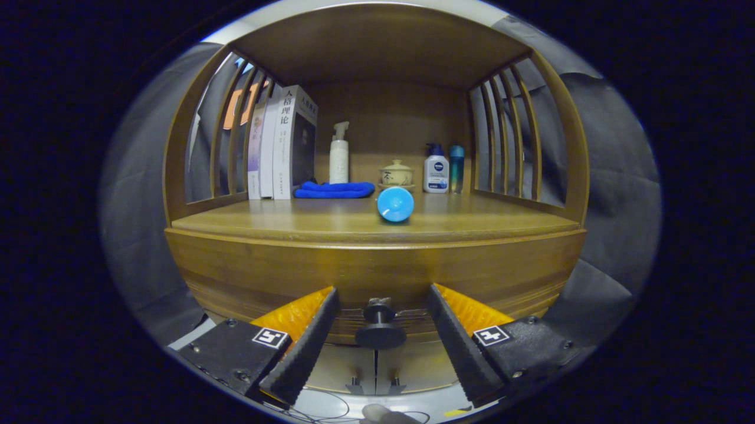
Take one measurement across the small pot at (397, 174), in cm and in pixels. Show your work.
Physical size ~ 6.9 cm
Opposite edges: (380, 172), (413, 172)
Size in the image = 413 - 380 = 33 px
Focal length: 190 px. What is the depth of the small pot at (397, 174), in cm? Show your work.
Depth = focal length * physical size / size in the image = 190 * 6.9 / 33 = 39.7 cm
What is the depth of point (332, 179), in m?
0.415
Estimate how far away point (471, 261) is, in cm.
13.1
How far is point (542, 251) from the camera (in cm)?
13.4
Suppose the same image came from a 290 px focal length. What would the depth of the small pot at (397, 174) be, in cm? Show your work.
Depth = focal length * physical size / size in the image = 290 * 6.9 / 33 = 60.6 cm
